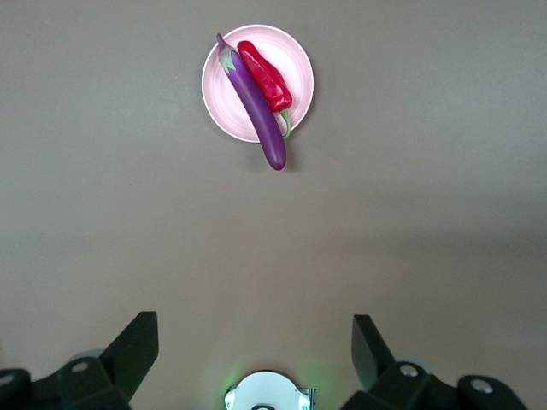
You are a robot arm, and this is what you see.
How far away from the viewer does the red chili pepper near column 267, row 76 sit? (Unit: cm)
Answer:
Maybe 55.8 centimetres.
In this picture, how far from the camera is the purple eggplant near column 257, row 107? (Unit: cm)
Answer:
The purple eggplant near column 257, row 107 sits about 55.4 centimetres away.
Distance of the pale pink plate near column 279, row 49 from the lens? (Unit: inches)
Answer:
Around 22.9 inches.
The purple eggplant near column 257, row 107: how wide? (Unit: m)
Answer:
0.036 metres or so.
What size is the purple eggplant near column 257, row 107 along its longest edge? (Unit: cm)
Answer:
That's around 25.1 centimetres.
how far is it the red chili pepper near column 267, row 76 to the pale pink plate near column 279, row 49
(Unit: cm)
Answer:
I'd say 6.6 centimetres.
